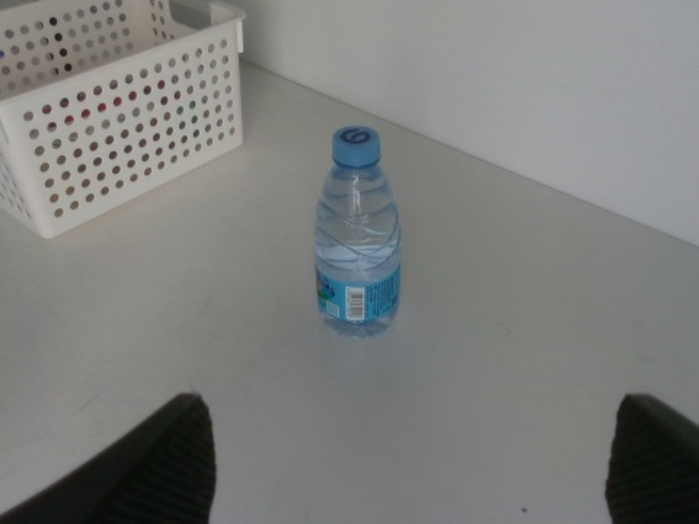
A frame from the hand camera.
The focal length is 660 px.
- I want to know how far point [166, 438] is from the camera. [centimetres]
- It's roughly 9.8 cm from the lens.
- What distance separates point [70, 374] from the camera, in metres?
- Roughly 0.482 m.
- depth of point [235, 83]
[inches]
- Its depth is about 27.0 in.
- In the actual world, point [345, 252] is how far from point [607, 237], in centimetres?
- Just about 29.5 cm.
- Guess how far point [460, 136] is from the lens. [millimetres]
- Around 741 mm.
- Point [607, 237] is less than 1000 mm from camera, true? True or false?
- true
